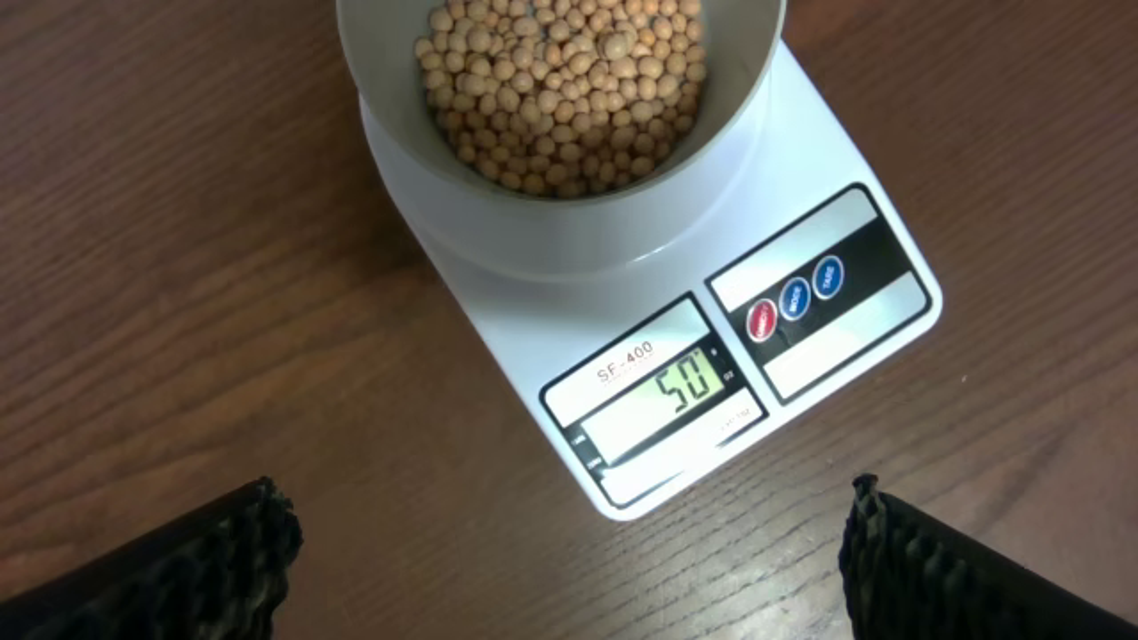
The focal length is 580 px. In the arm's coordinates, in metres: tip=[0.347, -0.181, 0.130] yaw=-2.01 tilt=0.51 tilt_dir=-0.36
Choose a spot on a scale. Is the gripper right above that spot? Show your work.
Scale: pixel (854, 347)
Going straight down, the gripper lands at: (583, 430)
Offset right in the image: about 0.100 m
Offset up in the image: about 0.032 m
Image right, in the arm's axes = (cos(yaw), sin(yaw)) = (cos(-2.01), sin(-2.01)) = (-0.425, -0.905)
Image up, in the arm's axes = (-sin(yaw), cos(yaw)) = (0.905, -0.425)
Move = offset right * image right + offset up * image up = 0.100 * (-0.425, -0.905) + 0.032 * (0.905, -0.425) = (-0.014, -0.104) m
Target = tip + move = (0.347, -0.181) + (-0.014, -0.104) = (0.333, -0.285) m
Distance to move = sqrt((-0.014)^2 + (-0.104)^2) = 0.105 m
Lined up (within 0.02 m)? 0.105 >= 0.02, so no
